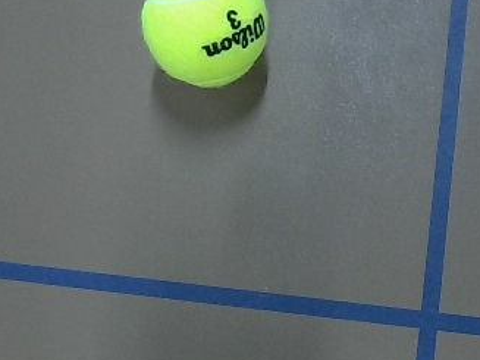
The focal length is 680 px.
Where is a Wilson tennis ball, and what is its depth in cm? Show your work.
Pixel: (204, 18)
Opposite edges: (146, 1), (264, 41)
Apparent size = √((264 − 146)² + (41 − 1)²) = 125 px
Physical size ≈ 6.5 cm
Distance = focal length × physical size / apparent size = 680 × 6.5 / 125 = 35.4 cm
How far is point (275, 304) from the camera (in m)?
0.387
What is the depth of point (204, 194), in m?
0.399
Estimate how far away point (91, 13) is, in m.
0.421
